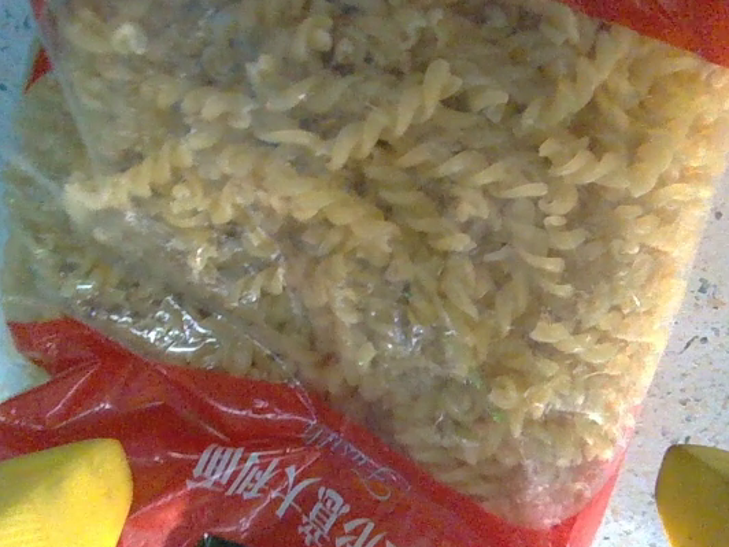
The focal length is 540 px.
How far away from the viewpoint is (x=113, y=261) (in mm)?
124

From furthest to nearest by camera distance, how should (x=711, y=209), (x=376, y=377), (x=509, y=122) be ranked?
(x=711, y=209)
(x=376, y=377)
(x=509, y=122)

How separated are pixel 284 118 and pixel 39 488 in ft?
0.228

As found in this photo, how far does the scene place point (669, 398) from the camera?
0.156 m

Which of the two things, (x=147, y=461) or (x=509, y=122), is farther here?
(x=147, y=461)

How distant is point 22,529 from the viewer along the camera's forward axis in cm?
7.0

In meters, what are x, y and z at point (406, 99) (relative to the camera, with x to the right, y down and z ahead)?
(0.007, -0.030, 0.093)

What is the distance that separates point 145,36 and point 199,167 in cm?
2.6

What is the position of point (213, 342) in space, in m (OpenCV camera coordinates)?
(-0.036, 0.016, 0.127)

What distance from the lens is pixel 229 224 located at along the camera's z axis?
0.366ft

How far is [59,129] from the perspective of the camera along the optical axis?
0.118 metres

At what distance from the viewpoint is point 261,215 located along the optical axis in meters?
0.108

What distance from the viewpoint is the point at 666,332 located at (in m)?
0.115

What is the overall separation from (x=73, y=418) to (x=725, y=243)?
18.0 cm

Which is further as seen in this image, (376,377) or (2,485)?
(376,377)

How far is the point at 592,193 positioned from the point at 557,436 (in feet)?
0.162

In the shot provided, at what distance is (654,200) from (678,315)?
0.215ft

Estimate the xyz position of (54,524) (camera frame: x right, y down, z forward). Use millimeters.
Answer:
(-44, 36, 76)

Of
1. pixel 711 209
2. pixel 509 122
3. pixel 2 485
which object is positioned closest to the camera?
pixel 2 485

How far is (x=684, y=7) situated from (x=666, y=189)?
3.5 cm

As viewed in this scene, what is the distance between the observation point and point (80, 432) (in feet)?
0.421

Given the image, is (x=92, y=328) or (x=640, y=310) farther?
(x=92, y=328)

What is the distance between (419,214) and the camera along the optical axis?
0.100 meters
